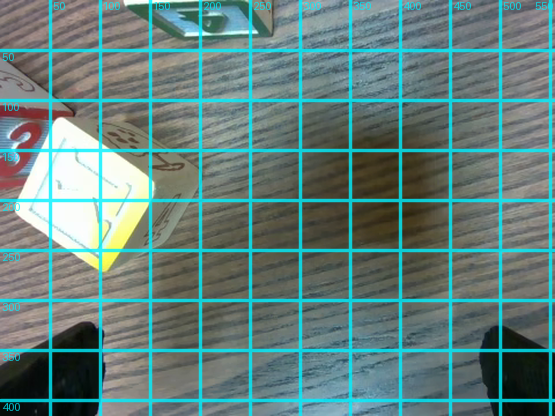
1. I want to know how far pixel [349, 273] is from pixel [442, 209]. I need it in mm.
About 35 mm, straight-line.
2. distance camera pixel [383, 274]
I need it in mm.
About 117 mm from the camera.
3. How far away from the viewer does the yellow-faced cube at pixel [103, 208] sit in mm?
97 mm.
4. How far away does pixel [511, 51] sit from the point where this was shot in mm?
Close to 100 mm.
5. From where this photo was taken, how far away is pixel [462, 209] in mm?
The camera is 109 mm from pixel [462, 209].
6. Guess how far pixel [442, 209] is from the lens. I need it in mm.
Depth: 110 mm.
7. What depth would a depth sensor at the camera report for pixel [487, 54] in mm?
Estimated at 101 mm.
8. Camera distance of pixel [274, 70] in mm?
113 mm.
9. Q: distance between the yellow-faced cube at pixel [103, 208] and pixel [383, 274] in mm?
I'd say 82 mm.
